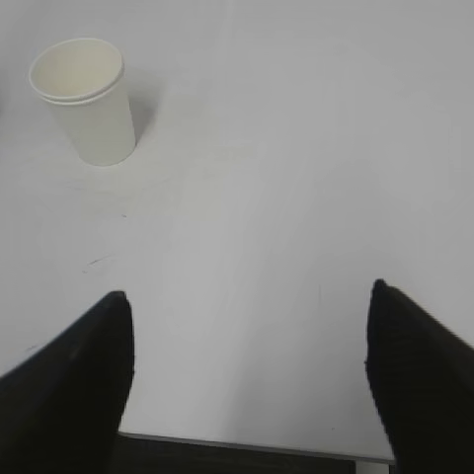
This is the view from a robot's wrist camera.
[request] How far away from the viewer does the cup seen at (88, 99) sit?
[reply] Around 36.3 cm.
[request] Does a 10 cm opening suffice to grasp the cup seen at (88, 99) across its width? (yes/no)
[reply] Yes.
